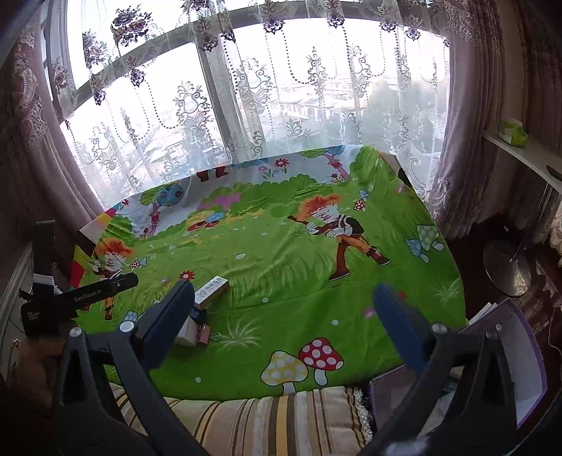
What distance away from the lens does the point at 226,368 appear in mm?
258

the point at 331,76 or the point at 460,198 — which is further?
the point at 460,198

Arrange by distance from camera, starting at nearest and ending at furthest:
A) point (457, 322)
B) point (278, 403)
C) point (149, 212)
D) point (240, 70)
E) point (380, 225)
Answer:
point (278, 403)
point (457, 322)
point (380, 225)
point (240, 70)
point (149, 212)

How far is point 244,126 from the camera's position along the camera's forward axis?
26.89 inches

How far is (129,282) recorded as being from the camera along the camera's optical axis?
21.2cm

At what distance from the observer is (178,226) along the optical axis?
58.0 cm

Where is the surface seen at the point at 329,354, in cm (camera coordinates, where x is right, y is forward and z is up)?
(6.3, 25.6, -19.1)

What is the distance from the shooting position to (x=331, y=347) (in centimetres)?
26.3

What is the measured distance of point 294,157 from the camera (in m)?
0.683

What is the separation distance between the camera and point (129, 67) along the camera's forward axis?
428 mm

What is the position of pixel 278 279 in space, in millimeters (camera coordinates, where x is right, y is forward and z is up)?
(-11, 378, -111)

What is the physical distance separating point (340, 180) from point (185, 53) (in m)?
0.656

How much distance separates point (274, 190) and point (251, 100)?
0.320 meters

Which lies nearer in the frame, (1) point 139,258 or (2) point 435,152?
(1) point 139,258

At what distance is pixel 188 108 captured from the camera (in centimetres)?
62.4

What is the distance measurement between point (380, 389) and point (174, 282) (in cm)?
43.4

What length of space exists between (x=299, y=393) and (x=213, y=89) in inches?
31.87
